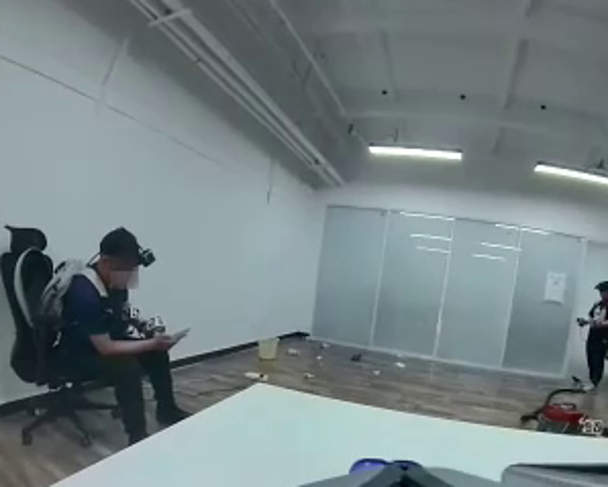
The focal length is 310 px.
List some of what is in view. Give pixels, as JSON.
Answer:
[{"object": "lid", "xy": [368, 465]}]

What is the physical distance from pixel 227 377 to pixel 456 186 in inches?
159.99

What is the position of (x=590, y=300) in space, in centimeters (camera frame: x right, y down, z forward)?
(407.9, 62.0, 316.2)

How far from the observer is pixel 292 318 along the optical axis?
4.588 metres

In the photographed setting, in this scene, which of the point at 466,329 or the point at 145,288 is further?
the point at 466,329

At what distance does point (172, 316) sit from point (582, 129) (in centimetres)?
502.7

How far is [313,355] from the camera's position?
3.752m

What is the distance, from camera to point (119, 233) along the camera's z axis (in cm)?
148.0

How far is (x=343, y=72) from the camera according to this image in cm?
382.8

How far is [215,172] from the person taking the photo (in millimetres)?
3314

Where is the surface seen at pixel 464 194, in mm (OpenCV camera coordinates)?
(2359, -842, 4329)

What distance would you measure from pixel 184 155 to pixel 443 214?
11.435ft

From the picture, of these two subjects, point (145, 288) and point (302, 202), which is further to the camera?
point (302, 202)

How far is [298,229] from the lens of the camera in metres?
4.757

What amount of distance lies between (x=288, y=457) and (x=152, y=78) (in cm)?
302.0

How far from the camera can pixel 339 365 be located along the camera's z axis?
3.374 metres

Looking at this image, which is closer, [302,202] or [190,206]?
[190,206]

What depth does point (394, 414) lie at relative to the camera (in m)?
0.547
